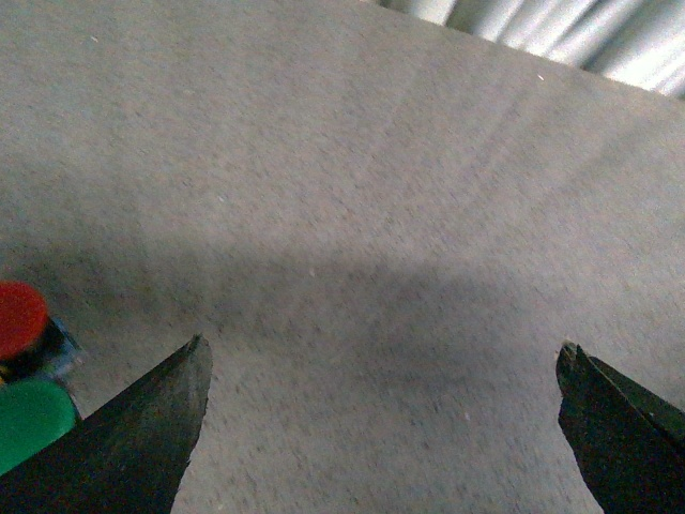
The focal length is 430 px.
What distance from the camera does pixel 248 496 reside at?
222 millimetres

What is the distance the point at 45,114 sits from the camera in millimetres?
309

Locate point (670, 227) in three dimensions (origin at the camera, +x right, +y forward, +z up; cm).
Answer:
(37.2, 47.9, 4.0)

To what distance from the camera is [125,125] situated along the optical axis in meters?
0.324

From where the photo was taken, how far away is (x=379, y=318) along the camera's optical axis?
306mm

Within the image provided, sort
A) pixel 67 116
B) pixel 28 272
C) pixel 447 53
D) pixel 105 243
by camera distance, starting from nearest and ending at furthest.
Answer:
pixel 28 272 → pixel 105 243 → pixel 67 116 → pixel 447 53

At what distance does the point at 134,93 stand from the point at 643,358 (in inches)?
18.81

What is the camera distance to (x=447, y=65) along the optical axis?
501 millimetres

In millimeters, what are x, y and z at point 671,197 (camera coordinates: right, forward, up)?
(400, 513, 80)

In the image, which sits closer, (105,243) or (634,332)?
(105,243)

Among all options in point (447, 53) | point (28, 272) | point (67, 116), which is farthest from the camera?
point (447, 53)

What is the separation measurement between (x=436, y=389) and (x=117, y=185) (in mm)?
261

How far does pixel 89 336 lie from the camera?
9.50 inches

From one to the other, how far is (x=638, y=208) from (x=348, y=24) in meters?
0.388

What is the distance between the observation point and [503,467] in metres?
0.272

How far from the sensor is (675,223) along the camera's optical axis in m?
0.486

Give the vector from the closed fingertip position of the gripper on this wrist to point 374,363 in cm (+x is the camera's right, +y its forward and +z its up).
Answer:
(1.2, 18.3, -4.5)

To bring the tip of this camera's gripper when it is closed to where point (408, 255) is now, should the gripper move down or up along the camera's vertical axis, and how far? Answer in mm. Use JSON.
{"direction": "up", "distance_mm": 28}

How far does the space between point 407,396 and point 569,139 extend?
39.8 cm

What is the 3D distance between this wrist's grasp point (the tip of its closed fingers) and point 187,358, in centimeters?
4.3

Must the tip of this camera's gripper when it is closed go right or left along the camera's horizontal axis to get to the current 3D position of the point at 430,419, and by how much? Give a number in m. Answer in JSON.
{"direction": "right", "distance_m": 0.048}

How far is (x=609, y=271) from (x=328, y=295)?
28.6cm

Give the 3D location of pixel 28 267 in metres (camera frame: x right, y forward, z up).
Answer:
(-0.187, 0.252, -0.002)

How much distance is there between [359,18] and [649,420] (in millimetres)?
521

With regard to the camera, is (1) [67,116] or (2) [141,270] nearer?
(2) [141,270]

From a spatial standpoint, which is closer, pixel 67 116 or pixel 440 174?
pixel 67 116

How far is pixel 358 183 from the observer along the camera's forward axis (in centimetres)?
36.6
